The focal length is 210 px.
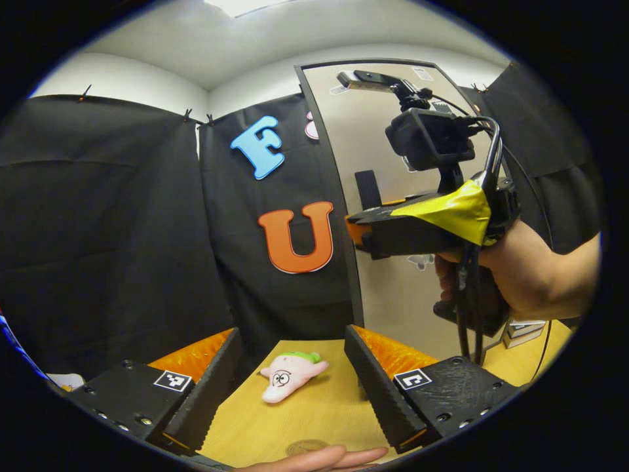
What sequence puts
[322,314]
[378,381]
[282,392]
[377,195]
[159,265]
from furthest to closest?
[322,314] → [159,265] → [282,392] → [377,195] → [378,381]

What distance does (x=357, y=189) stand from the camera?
0.316 metres

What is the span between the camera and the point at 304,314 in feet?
2.796

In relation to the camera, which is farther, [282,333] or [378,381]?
[282,333]

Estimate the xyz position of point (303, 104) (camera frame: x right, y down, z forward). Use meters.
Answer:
(-0.037, -0.722, 0.816)

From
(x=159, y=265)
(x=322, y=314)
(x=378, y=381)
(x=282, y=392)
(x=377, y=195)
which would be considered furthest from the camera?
(x=322, y=314)

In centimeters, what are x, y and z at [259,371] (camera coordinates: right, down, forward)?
(-19.1, 56.4, 58.8)

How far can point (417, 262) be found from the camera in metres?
0.306

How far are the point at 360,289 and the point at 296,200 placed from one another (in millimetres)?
592

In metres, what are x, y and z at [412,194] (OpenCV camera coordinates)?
(0.157, -0.075, 0.299)

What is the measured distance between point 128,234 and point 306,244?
27.25 inches

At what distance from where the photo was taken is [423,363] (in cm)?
8.1

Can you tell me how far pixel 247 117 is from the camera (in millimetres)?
832

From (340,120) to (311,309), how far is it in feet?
2.616

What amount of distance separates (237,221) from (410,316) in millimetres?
787

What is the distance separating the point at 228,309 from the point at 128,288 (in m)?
0.472

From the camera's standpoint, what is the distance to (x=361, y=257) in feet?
1.076

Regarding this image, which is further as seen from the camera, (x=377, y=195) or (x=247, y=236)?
(x=247, y=236)

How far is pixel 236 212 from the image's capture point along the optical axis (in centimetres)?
86.6

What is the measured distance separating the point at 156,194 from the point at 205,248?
0.336m

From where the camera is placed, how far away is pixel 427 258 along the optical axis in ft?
0.986

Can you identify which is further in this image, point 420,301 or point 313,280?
point 313,280

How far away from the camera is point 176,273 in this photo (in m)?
0.655
